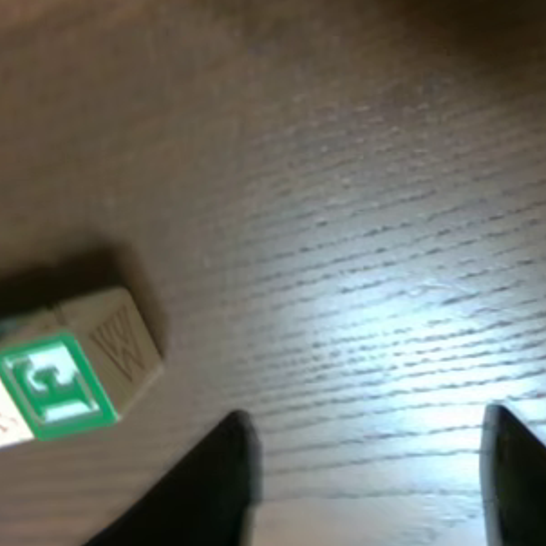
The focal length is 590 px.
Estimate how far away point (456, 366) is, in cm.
17.7
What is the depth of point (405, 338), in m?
0.176
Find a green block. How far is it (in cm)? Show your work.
Pixel: (44, 369)
Opposite edges: (30, 342), (78, 431)
Span in pixels = sqrt((78 - 30)**2 + (431 - 342)**2) = 101 px
Real span ~ 2.9 cm
Distance = focal length * real span / span in pixels = 590 * 2.9 / 101 = 16.9 cm
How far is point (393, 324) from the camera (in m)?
0.175
